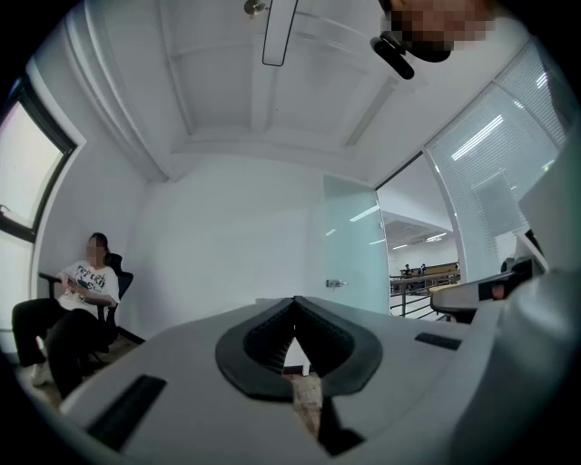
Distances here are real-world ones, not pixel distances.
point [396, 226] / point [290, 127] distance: 4.51 m
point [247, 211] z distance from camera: 1.41 m
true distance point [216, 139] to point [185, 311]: 2.36 m
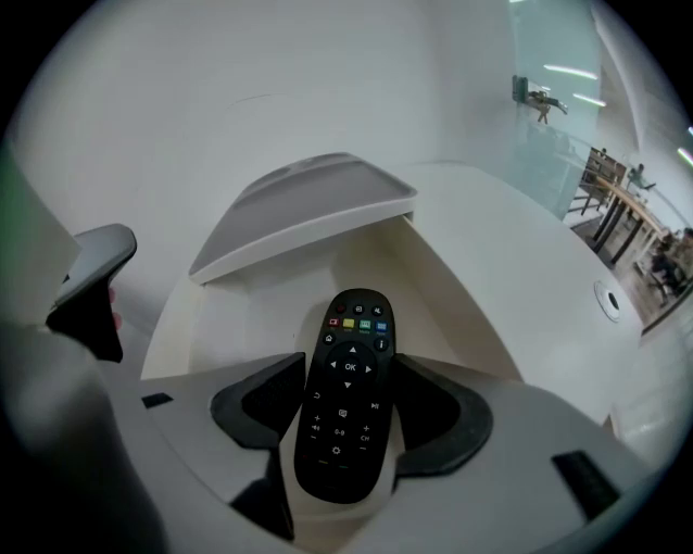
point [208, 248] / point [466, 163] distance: 0.61 m
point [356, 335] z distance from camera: 0.10 m
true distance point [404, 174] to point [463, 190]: 0.14 m
